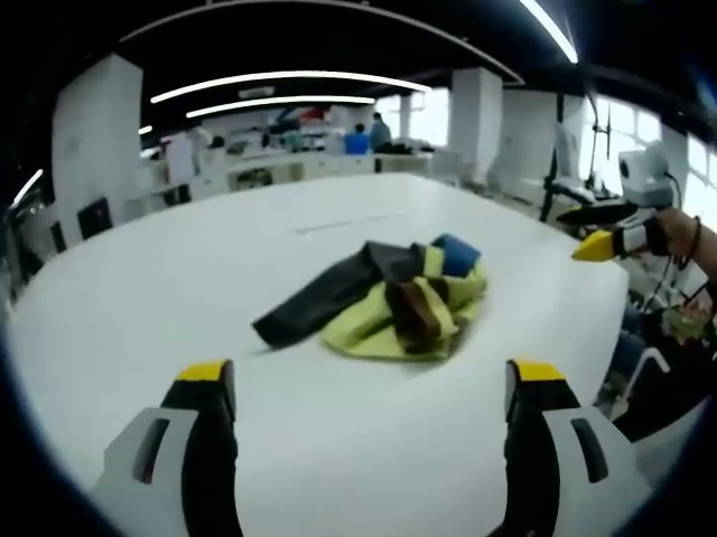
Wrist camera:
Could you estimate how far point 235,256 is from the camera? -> 40.6 cm.
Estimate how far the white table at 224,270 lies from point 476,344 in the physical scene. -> 40.1 cm.
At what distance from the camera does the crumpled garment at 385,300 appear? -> 26.8 cm.
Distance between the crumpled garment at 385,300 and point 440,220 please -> 38.3 cm.
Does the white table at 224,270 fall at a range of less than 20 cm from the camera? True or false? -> False.
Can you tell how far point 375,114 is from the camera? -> 445.9 cm.
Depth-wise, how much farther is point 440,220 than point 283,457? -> 45.1 cm.
